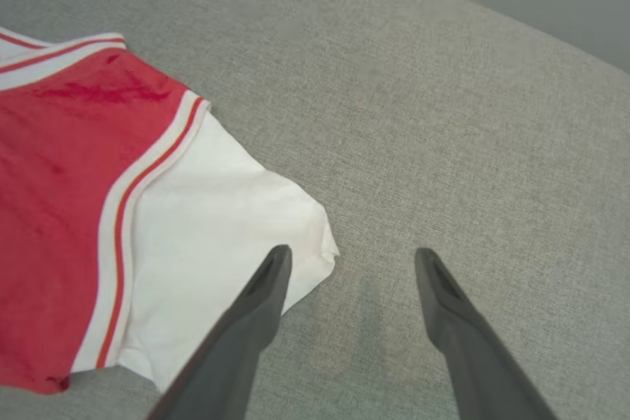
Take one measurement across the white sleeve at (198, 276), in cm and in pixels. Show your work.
True size ≈ 13.2 cm
Edge pixels: (125, 366), (281, 176)
Apparent size = √((281 − 125)² + (366 − 176)²) = 246 px
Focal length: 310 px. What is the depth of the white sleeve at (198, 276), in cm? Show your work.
Depth = focal length × true size / apparent size = 310 × 13.2 / 246 = 16.6 cm
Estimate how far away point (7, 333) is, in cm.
15.2
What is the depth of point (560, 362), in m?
0.183
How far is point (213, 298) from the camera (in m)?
0.166
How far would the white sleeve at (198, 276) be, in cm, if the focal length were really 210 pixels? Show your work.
Depth = focal length × true size / apparent size = 210 × 13.2 / 246 = 11.3 cm
